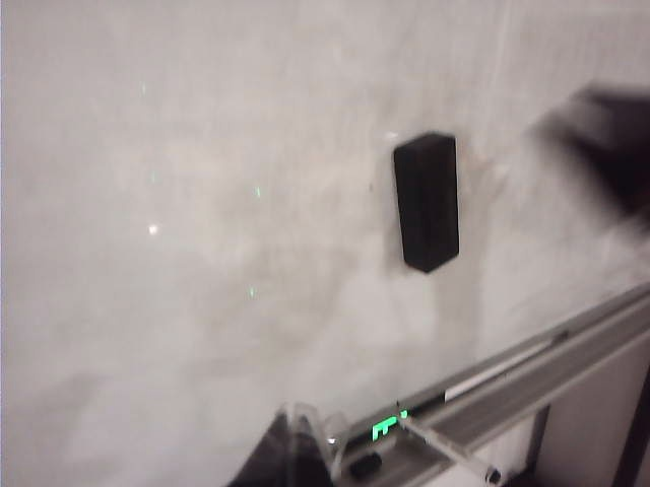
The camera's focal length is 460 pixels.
What's the depth to the spot at pixel (267, 172)? Give it in centimetres. Tell me briefly. Somewhere near 33.7 cm.
What's the depth to the black magnetic eraser at (427, 202)? Give it in centimetres. Tell me briefly. Somewhere near 41.2 cm.
What's the depth to the spot at pixel (110, 114)? Give it in centimetres. Tell me briefly. Somewhere near 26.6 cm.
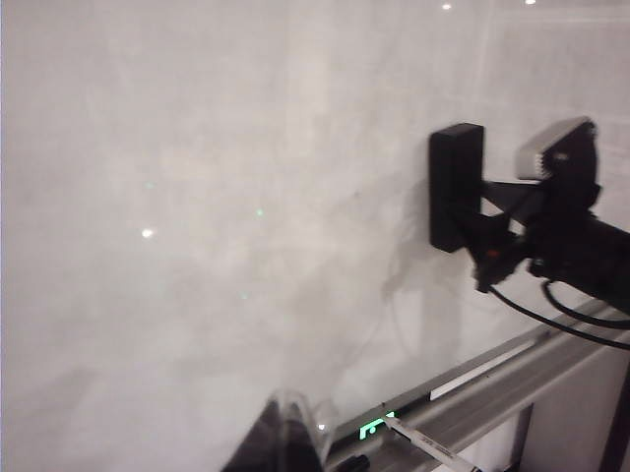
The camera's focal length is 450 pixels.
What's the depth to the glossy whiteboard at (198, 197)? Give it in centimetres. Tell me briefly. Somewhere near 31.8 cm.
What's the depth to the marker at (428, 447)? Give it in centimetres. Tell me briefly. Somewhere near 47.3 cm.
What's the depth to the black eraser at (455, 188)? Give it in centimetres. Tell me briefly. Somewhere near 43.1 cm.
